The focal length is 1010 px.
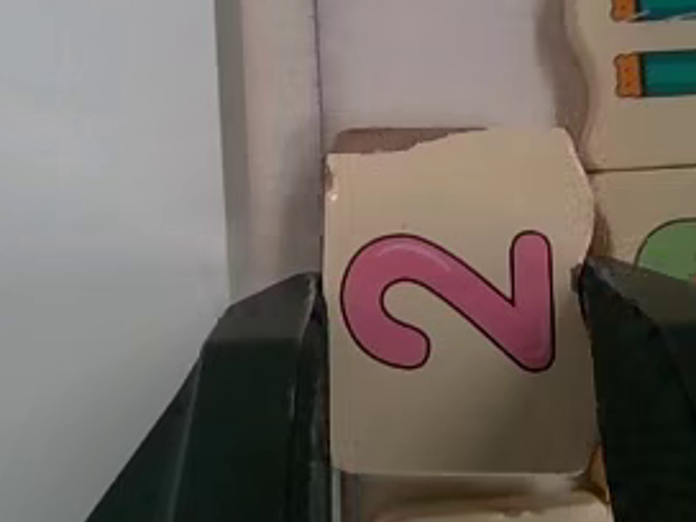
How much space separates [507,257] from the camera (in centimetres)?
9.9

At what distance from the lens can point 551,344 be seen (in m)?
0.098

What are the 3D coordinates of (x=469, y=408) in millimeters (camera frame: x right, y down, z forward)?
(12, 14, 97)

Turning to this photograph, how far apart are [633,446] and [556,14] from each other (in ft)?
0.164

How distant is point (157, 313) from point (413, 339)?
0.033 meters

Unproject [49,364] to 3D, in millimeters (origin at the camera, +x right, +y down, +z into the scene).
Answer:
(-34, 12, 115)

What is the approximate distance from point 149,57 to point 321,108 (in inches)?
0.80

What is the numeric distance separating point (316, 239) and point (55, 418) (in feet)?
0.117

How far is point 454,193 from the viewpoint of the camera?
0.100 m

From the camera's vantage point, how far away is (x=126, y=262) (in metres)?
0.115

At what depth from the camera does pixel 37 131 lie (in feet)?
0.373

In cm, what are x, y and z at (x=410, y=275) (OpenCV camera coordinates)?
(0.6, 0.1, 9.9)

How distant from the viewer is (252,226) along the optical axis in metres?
0.114

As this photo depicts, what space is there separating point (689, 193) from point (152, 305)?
61 mm

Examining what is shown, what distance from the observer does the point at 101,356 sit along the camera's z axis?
11.5 centimetres

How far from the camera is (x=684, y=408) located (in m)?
0.075

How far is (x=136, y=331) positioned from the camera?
0.378 ft
